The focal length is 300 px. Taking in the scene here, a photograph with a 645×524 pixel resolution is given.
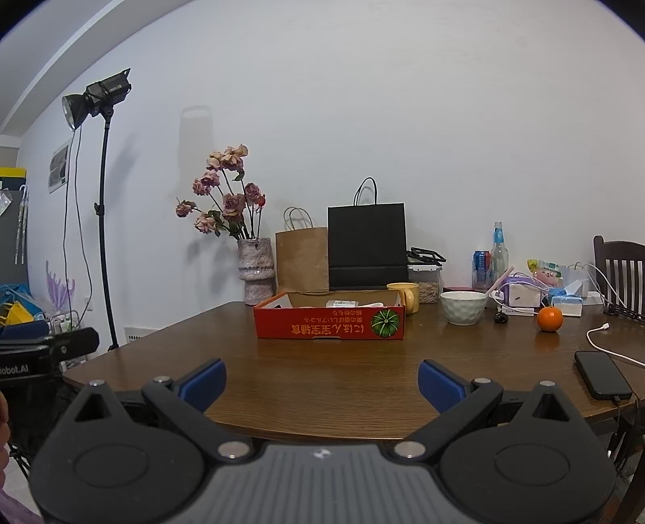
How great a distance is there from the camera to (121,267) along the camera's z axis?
4.479 feet

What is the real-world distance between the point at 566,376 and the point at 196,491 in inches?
19.94

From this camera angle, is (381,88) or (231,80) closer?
(381,88)

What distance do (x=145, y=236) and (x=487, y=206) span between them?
1.523 metres

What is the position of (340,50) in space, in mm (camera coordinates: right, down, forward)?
(68, -991, 949)

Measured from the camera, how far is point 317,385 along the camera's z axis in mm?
428

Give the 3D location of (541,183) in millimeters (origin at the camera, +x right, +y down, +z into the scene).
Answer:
(825, -405, 860)

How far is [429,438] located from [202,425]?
0.054 m

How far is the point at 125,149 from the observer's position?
4.131ft

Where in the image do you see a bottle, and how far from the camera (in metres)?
(499, 251), 0.906 metres

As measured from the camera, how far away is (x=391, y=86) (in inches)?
36.89

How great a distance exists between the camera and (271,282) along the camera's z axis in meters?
1.102

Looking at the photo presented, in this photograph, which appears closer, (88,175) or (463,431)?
(463,431)

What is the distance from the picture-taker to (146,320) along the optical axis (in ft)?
4.491

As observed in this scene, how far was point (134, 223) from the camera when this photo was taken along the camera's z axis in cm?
130.1

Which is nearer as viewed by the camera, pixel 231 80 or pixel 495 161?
pixel 495 161

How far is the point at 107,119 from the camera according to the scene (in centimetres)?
86.9

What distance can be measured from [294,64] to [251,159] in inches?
18.45
